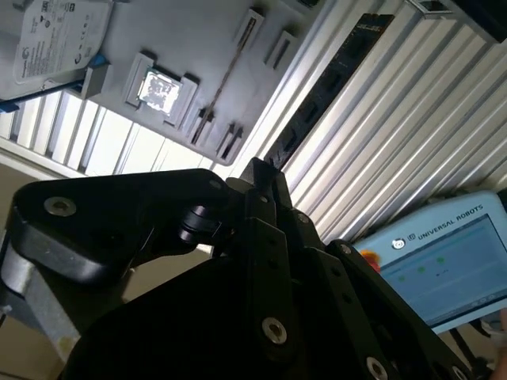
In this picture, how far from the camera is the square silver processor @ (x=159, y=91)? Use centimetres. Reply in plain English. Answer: Relative to the camera, the square silver processor @ (x=159, y=91) sits at a depth of 31.4 centimetres.
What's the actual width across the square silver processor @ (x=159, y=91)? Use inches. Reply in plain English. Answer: The width of the square silver processor @ (x=159, y=91) is 1.4 inches.
